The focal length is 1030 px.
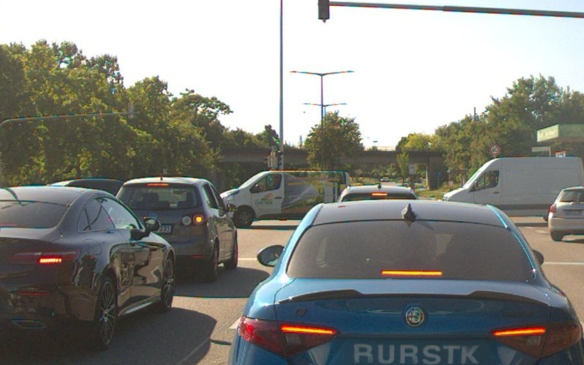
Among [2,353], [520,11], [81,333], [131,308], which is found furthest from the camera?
[520,11]

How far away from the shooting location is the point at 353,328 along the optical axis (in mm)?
4560

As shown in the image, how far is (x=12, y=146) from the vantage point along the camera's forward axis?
2844 inches

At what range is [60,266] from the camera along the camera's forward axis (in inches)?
343

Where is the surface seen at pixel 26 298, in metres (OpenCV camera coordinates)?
(-2.17, 0.91, 8.80)

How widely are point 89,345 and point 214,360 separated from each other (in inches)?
49.4

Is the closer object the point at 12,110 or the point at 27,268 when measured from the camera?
the point at 27,268

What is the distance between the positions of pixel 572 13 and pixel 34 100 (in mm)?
55783

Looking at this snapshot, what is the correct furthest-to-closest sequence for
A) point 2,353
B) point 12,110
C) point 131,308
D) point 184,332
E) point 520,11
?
point 12,110, point 520,11, point 131,308, point 184,332, point 2,353

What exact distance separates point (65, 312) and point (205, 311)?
3883mm

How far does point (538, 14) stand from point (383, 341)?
20919mm

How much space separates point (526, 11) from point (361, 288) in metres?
20.6

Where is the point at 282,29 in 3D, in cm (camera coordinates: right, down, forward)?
(-56, -866, 6192)

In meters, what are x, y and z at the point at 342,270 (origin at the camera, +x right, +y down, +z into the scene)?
(0.25, 0.40, 5.01)

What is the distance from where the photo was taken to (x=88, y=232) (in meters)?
9.83

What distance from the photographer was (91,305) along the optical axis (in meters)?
9.07

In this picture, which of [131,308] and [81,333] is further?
[131,308]

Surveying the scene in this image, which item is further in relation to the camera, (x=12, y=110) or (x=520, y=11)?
(x=12, y=110)

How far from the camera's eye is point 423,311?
14.8 feet

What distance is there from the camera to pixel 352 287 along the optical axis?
459cm

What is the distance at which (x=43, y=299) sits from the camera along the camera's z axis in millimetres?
8844

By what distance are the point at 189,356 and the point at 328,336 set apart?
4915mm

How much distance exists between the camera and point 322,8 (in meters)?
24.5
